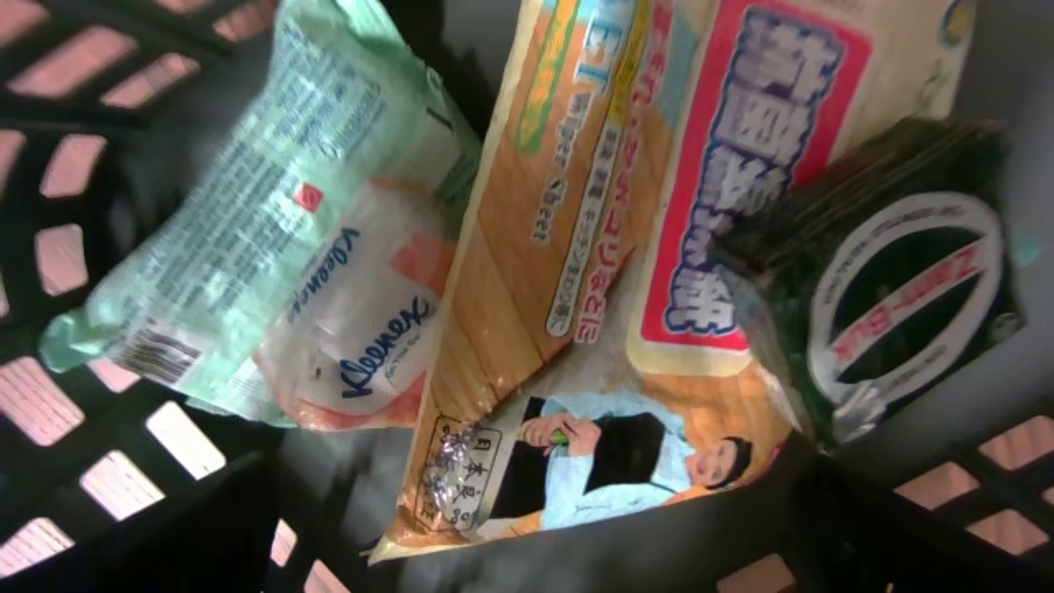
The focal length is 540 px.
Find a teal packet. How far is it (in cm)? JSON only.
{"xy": [353, 129], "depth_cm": 11.8}
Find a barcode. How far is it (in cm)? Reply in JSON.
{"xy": [155, 356], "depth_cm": 12.7}
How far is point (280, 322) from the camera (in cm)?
11.9
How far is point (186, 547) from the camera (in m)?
0.08
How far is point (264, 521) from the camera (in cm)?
9.4
